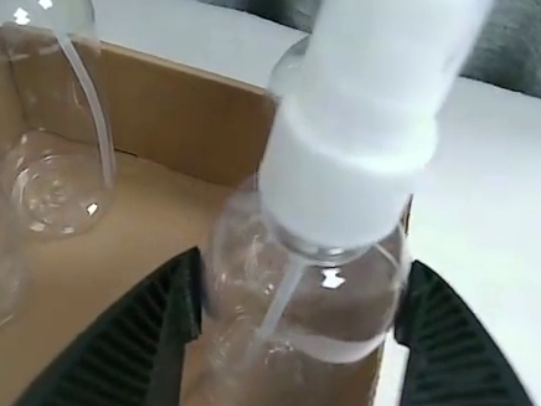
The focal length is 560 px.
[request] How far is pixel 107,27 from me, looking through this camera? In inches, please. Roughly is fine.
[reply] 13
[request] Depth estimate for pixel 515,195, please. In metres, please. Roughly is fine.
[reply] 0.28
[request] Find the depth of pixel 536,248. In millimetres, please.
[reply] 256
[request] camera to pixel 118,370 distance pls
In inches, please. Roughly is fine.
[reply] 4
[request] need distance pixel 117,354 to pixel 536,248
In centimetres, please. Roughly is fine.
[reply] 22
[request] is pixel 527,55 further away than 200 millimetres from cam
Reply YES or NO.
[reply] YES
